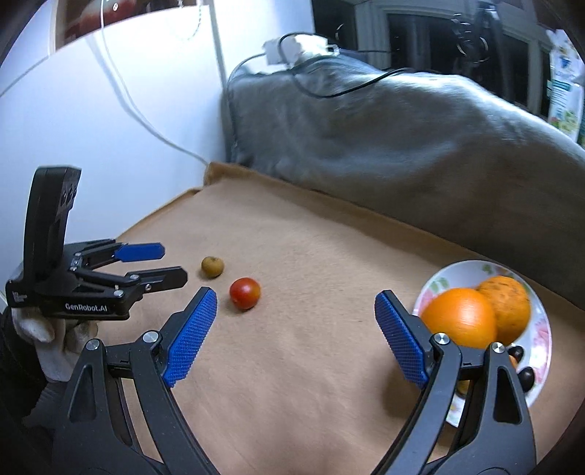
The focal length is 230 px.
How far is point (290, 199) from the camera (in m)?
0.346
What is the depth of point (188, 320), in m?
0.082
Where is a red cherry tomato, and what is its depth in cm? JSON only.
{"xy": [244, 291], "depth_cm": 21.1}
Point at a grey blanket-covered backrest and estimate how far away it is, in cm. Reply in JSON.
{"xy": [431, 152], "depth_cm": 18.5}
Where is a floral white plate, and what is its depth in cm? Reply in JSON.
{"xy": [460, 271], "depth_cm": 18.5}
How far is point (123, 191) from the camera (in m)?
0.304
